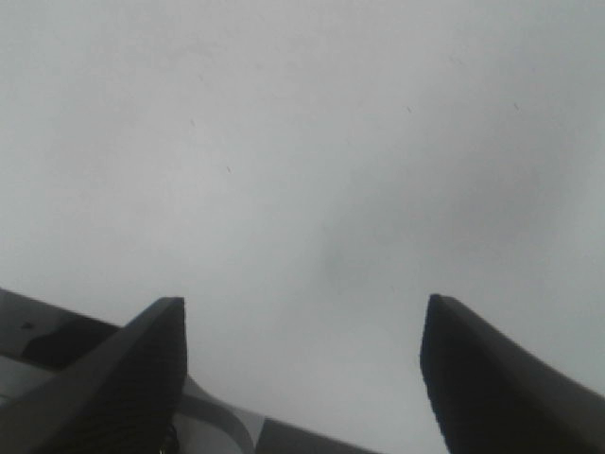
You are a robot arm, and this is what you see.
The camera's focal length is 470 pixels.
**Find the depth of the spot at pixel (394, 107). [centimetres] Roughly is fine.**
Roughly 26 centimetres

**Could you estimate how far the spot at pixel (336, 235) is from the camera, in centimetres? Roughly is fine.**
Roughly 26 centimetres

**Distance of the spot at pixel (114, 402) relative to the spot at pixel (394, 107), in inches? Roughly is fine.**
Roughly 8 inches

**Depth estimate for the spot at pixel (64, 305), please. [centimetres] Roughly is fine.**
Roughly 27 centimetres

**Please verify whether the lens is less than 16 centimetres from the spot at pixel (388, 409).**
No

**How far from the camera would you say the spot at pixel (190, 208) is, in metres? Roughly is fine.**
Roughly 0.26 metres

